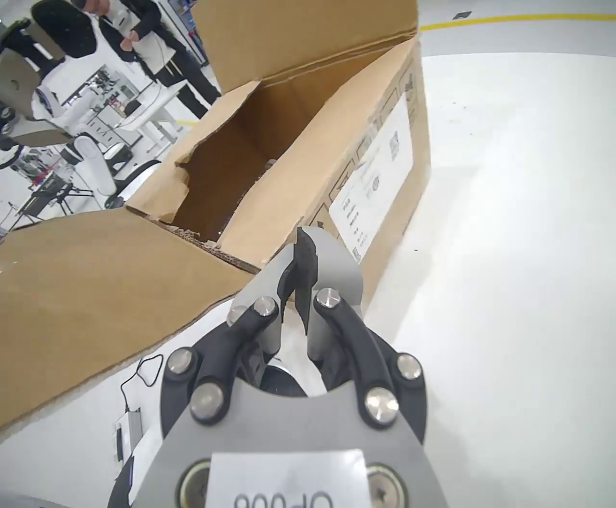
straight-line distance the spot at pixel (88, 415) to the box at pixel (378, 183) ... 192.2cm
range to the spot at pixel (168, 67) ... 180.8cm
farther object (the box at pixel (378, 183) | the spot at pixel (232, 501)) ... The box at pixel (378, 183)
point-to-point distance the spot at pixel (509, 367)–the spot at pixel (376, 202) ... 16.9cm
